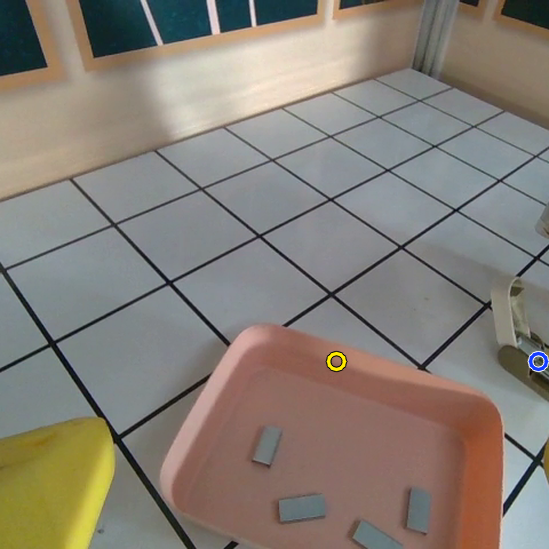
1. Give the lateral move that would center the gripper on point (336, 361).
Right 0.7 cm.
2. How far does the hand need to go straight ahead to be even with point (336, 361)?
18.9 cm.
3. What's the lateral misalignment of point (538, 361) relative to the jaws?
Right 16.2 cm.
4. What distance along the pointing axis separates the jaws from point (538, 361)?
21.1 cm.
